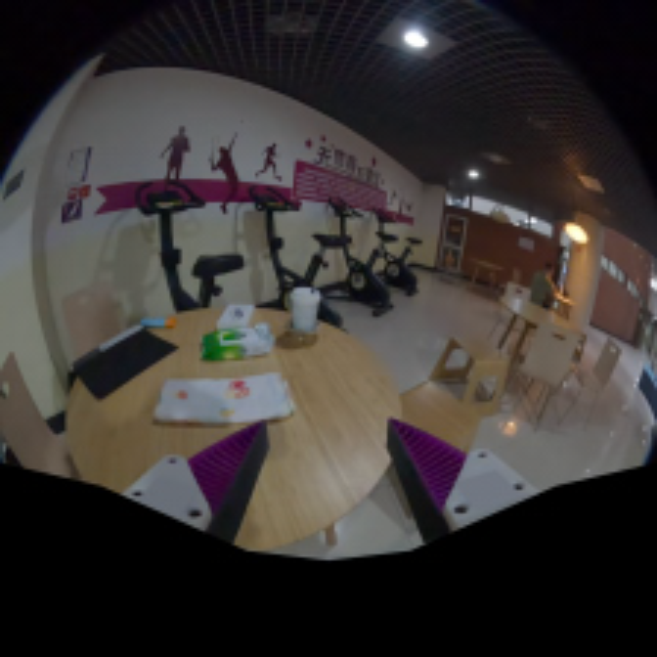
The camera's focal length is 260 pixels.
Figure out whether the round wooden table at pixel <294, 441> or point <494, 230> is nearer the camera. the round wooden table at pixel <294, 441>
what is distance between the round wooden table at pixel <294, 441> and the folded towel at pixel <227, 397>
Answer in meters. about 0.18 m
Using depth, how far is point <362, 297> from point <247, 197> in meters? about 2.02 m
Check whether the distance from the camera to point <362, 297> is below 5 m. Write 1 for yes and 0 for no. 1
